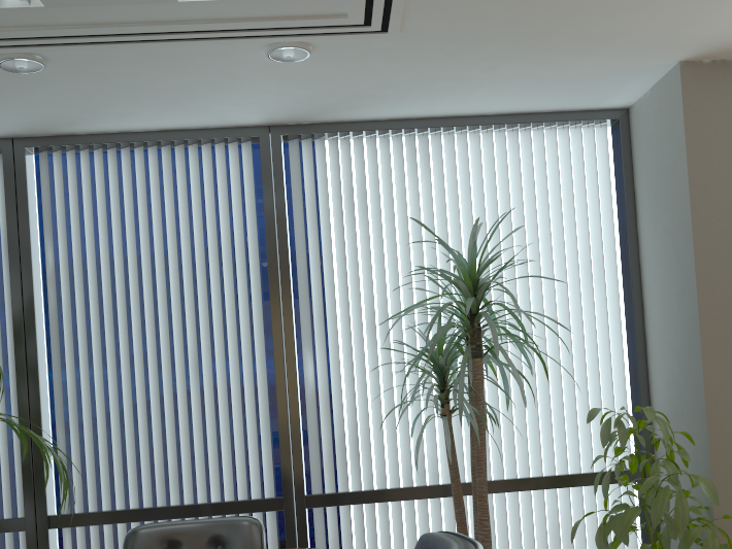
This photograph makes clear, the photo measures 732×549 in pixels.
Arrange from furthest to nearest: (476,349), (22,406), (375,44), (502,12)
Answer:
(22,406) > (476,349) > (375,44) > (502,12)

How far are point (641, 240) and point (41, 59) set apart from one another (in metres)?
3.51

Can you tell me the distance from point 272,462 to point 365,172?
1893 millimetres

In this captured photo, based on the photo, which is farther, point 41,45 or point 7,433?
point 7,433

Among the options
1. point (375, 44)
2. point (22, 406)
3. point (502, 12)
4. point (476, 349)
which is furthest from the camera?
point (22, 406)

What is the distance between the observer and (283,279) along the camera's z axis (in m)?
5.56

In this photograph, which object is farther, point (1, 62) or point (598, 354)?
point (598, 354)

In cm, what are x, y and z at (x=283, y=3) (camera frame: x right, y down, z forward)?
(-34, -111, 390)

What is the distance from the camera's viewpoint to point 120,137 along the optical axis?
5.62m

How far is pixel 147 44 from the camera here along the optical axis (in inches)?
166

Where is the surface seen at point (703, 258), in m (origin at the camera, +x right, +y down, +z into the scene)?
(1.80, -0.09, 4.79)

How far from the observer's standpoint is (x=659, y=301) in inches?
210

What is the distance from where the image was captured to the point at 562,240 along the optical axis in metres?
5.73

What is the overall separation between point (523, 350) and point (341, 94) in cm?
175

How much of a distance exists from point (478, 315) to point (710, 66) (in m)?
1.85

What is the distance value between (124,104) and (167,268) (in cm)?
107

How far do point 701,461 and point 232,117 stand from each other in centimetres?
330

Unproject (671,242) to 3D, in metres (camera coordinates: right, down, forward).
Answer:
(1.73, -0.18, 5.10)

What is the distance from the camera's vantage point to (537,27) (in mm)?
4311

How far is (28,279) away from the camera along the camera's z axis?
5507mm

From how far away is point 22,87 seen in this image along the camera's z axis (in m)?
4.73

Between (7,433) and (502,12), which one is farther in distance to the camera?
(7,433)

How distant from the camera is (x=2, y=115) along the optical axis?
518 centimetres
